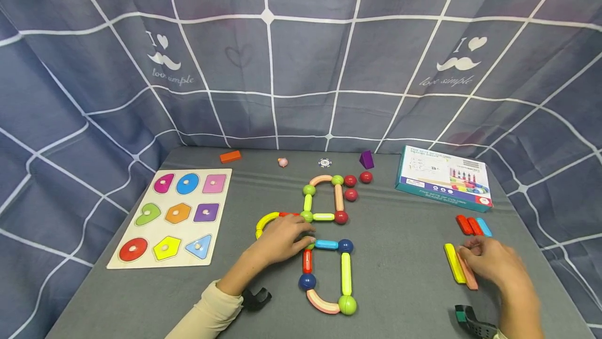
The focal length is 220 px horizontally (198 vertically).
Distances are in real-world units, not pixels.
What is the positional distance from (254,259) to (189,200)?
302mm

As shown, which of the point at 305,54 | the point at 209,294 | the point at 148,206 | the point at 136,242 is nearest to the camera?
the point at 209,294

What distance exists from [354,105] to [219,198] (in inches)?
17.52

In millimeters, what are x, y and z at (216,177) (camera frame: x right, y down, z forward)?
(-253, 26, 630)

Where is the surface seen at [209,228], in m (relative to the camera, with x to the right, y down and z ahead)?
(-0.230, 0.161, 0.528)

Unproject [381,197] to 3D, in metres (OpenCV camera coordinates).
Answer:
(0.211, 0.086, 0.590)

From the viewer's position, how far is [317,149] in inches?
27.92

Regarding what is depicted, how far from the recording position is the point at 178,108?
576 millimetres

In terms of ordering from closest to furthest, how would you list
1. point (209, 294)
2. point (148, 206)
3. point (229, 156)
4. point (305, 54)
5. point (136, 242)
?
point (209, 294), point (305, 54), point (136, 242), point (148, 206), point (229, 156)

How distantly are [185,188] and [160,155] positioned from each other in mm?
187

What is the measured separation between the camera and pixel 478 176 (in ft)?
1.932

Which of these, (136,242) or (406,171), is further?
(406,171)

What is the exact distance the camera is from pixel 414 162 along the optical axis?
24.49 inches

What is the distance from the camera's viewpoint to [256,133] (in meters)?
0.635

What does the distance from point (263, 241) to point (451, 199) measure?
0.486 metres

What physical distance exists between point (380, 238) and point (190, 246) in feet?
1.452

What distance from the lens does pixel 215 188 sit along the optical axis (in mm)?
602

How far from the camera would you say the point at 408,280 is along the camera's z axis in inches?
17.94

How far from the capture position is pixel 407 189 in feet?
1.946

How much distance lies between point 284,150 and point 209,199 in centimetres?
27.8

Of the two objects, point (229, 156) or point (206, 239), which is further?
point (229, 156)

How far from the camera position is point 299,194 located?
59.0 cm

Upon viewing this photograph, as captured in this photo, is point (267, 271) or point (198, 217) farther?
point (198, 217)
